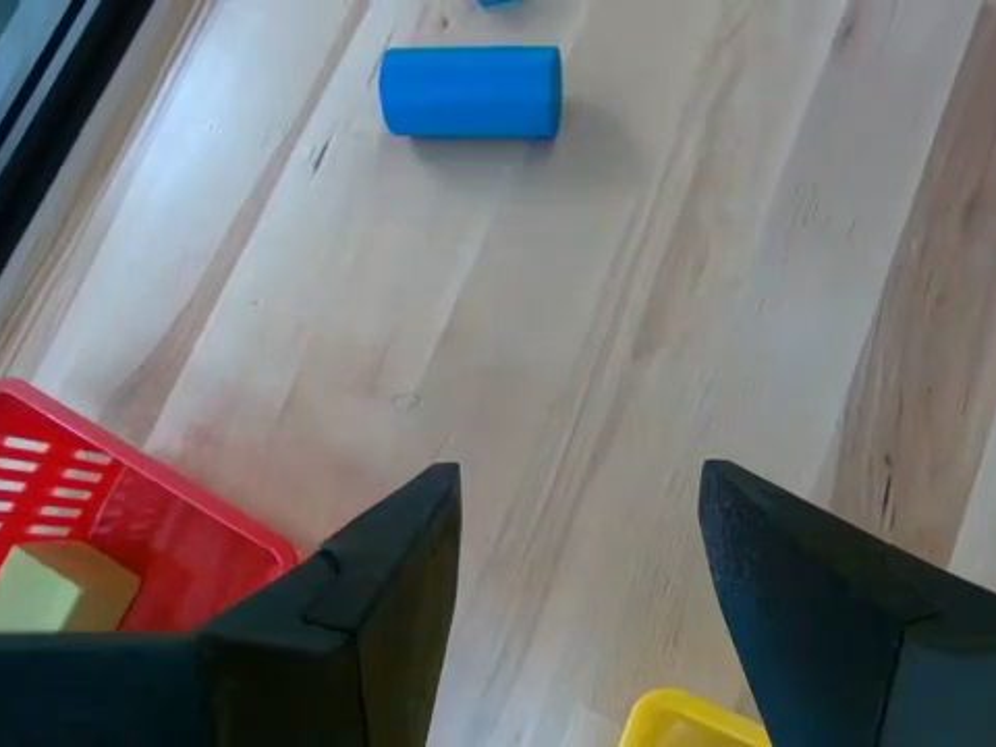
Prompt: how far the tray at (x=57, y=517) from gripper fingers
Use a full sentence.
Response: Measured at the fingertips, my distance to the tray at (x=57, y=517) is 21.3 cm.

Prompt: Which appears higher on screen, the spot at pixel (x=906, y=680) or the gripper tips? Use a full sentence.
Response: The gripper tips are higher in the picture.

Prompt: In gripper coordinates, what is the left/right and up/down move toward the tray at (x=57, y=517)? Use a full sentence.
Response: To center the tray at (x=57, y=517) on the tool axis, the gripper moves 17.3 cm to the left and 6.8 cm down.

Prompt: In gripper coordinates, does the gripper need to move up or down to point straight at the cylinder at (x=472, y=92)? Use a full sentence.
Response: In the gripper's own frame, the vertical direction toward the cylinder at (x=472, y=92) is up.

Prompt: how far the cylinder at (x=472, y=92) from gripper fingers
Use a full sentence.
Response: Measured at the fingertips, my distance to the cylinder at (x=472, y=92) is 17.3 cm.

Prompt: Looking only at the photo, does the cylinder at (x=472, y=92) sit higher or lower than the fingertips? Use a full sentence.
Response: The cylinder at (x=472, y=92) is higher in the photo.

